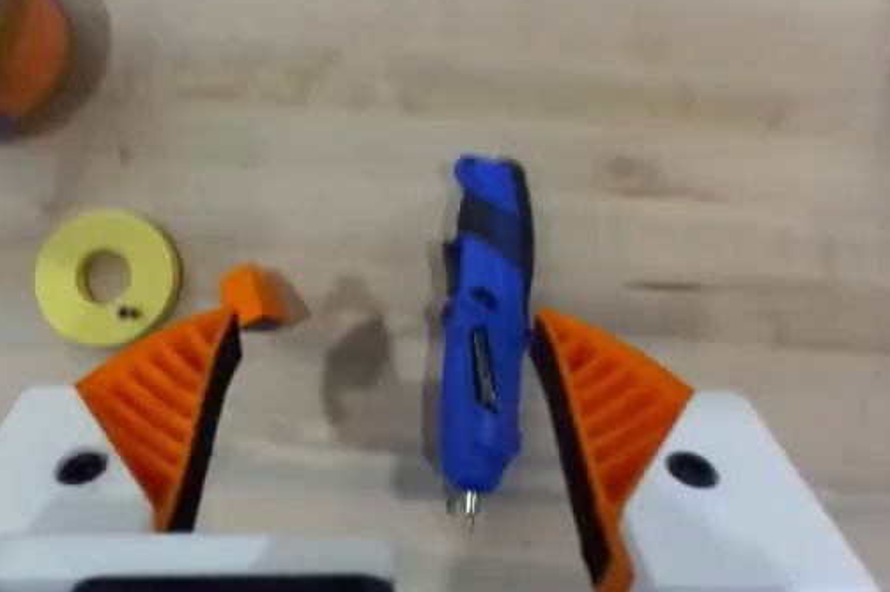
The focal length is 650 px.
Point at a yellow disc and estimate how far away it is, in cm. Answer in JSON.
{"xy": [87, 320], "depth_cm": 40.9}
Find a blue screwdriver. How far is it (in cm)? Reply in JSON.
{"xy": [489, 251], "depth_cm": 38.3}
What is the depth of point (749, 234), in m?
0.417
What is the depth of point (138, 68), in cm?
44.3
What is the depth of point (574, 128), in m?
0.428
